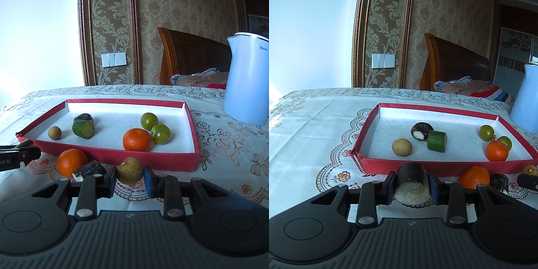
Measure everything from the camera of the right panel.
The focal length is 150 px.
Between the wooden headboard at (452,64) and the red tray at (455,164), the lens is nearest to the red tray.
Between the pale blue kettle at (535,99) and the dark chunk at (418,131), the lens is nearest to the dark chunk.
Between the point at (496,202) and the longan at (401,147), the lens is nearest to the point at (496,202).
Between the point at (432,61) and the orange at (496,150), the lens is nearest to the orange at (496,150).
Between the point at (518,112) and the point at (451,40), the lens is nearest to the point at (518,112).
